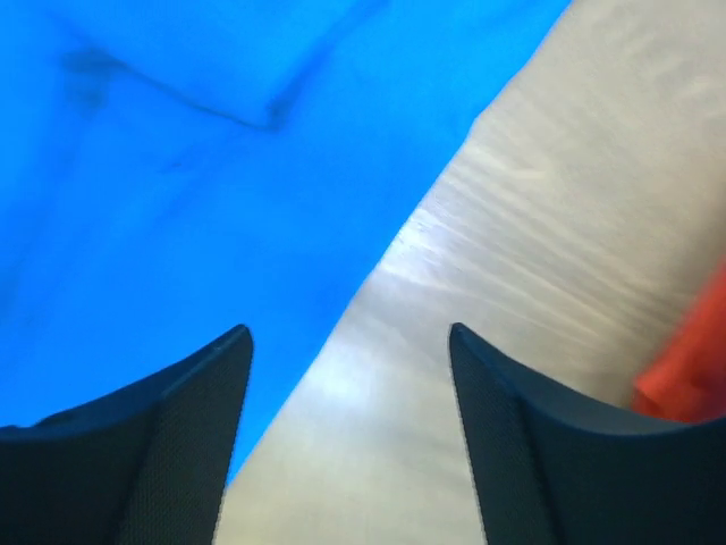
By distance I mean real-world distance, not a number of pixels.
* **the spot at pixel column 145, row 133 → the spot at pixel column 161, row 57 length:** 0.032 m.
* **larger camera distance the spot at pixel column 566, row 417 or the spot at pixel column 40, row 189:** The spot at pixel column 40, row 189.
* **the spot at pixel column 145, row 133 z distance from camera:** 0.190 m.
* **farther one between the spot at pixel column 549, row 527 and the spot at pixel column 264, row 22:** The spot at pixel column 264, row 22.
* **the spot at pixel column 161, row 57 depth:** 0.177 m.
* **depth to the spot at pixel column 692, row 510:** 0.044 m.
